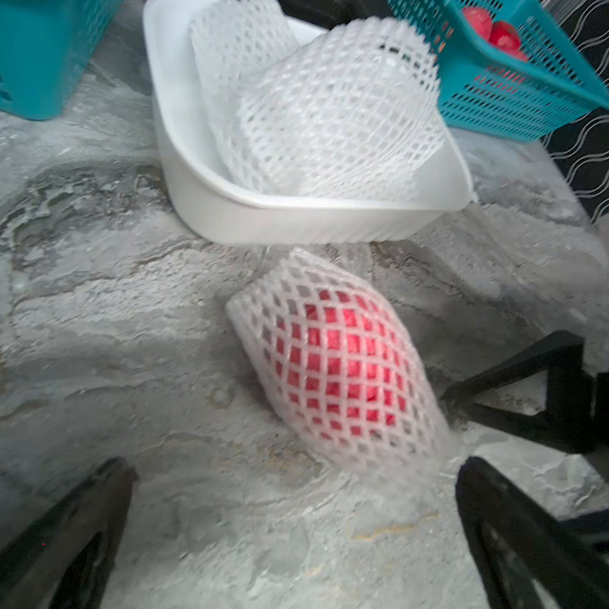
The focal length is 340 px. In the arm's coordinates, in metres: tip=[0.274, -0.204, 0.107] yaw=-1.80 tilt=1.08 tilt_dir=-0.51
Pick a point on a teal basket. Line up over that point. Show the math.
Teal basket: pixel (2, 52)
Going straight down, the gripper lands at: (210, 493)
Error right in the picture ≈ -0.138 m
Error up in the picture ≈ 0.174 m
Picture right, in the arm's axes = (cos(yaw), sin(yaw)) = (cos(-1.80), sin(-1.80)) = (-0.227, -0.974)
Picture up, in the arm's axes = (-sin(yaw), cos(yaw)) = (0.974, -0.227)
Move = error right · picture right + error up · picture up = -0.138 · (-0.227, -0.974) + 0.174 · (0.974, -0.227) = (0.201, 0.095) m
New position = tip + move = (0.274, -0.204) + (0.201, 0.095) = (0.475, -0.109) m
Distance to move = √(0.201² + 0.095²) = 0.222 m
Lined up before the move (within 0.02 m)? 0.222 ≥ 0.02, so no
